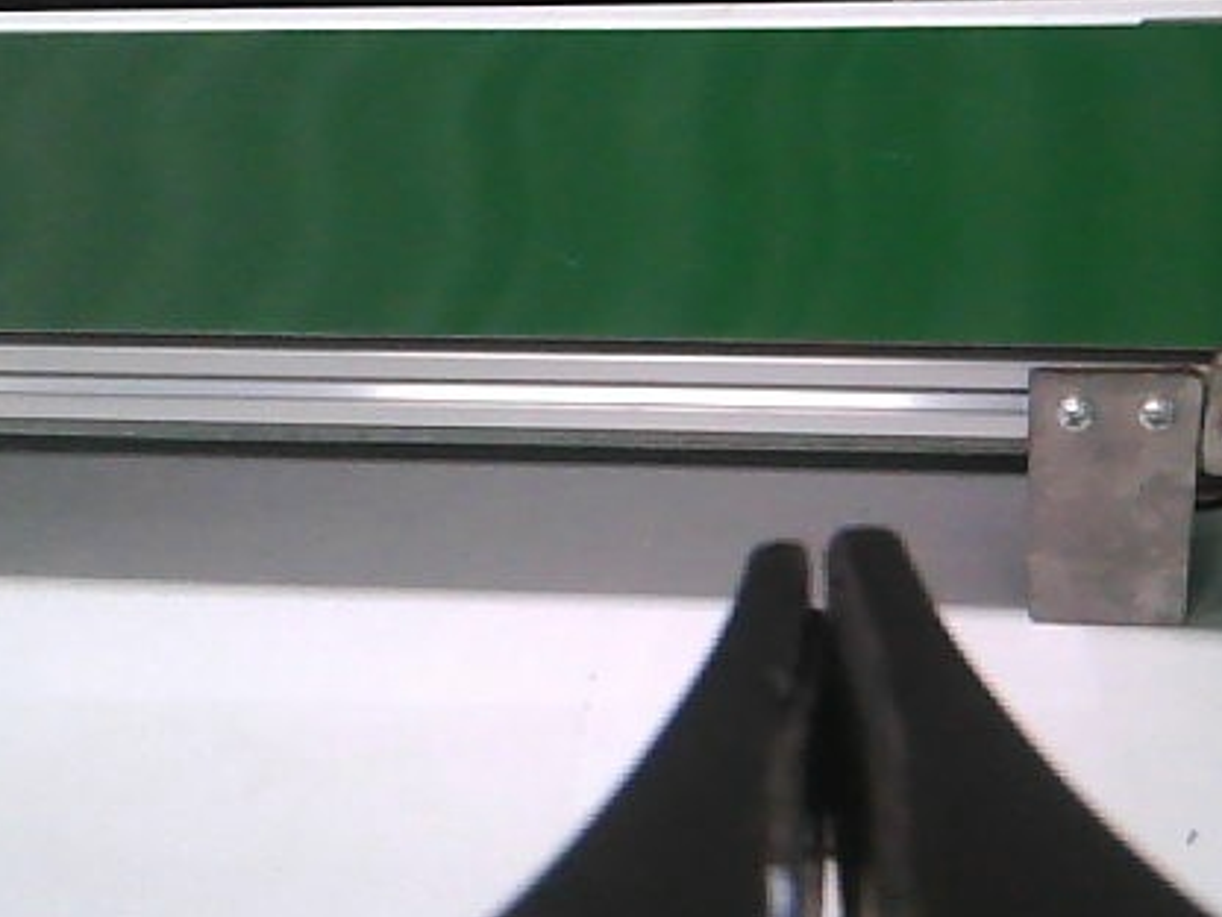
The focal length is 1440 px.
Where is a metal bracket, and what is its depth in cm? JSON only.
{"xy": [1111, 433], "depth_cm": 29.2}
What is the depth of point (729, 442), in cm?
31.3
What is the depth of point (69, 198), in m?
0.359
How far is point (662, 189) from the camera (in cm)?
34.9
